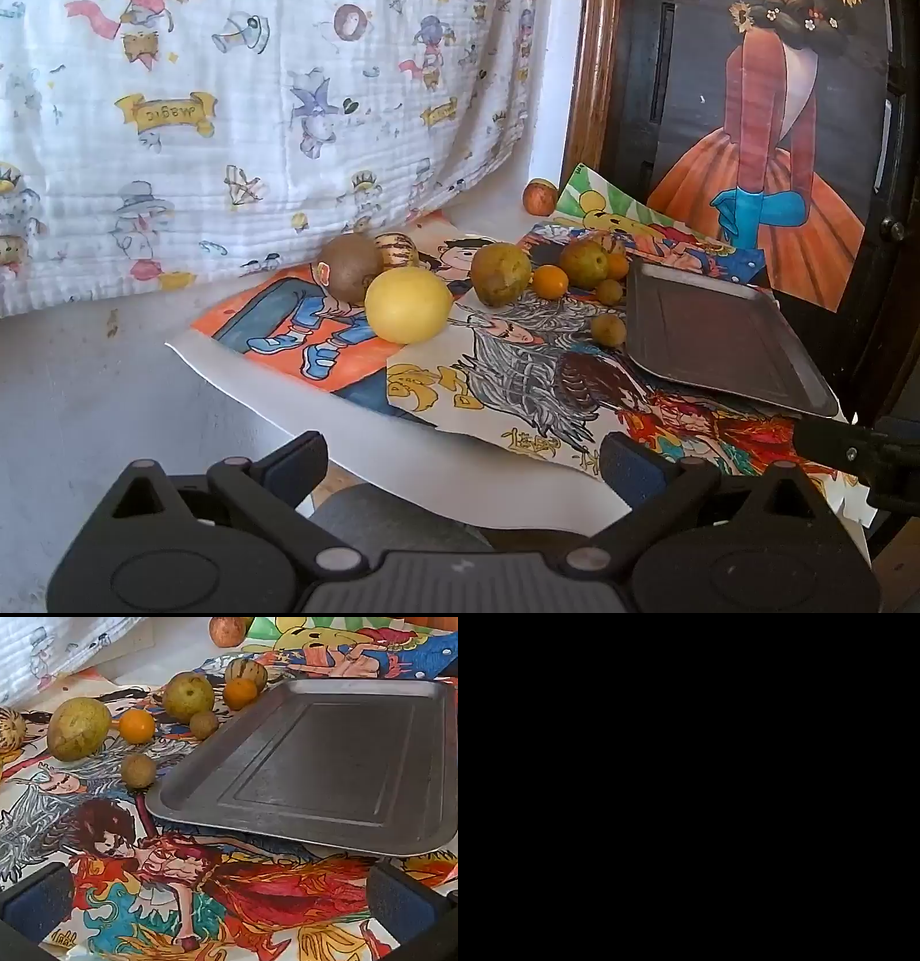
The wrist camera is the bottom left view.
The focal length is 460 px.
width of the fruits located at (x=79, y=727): 54 mm
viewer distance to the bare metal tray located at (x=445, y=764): 299 mm
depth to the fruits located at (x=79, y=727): 390 mm
